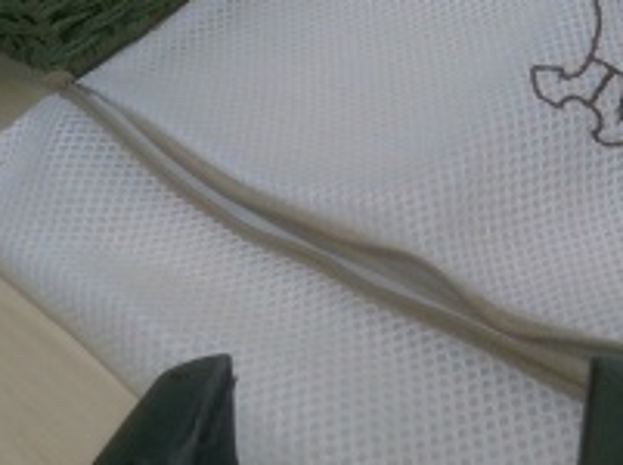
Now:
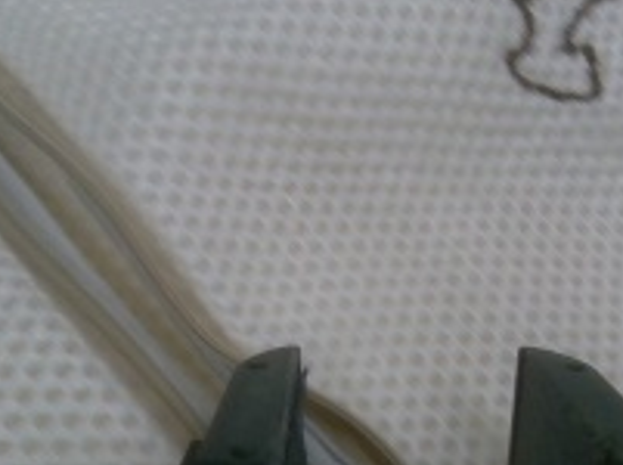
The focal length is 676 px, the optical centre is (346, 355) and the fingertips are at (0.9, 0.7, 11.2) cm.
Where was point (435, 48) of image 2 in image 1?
[553, 143]
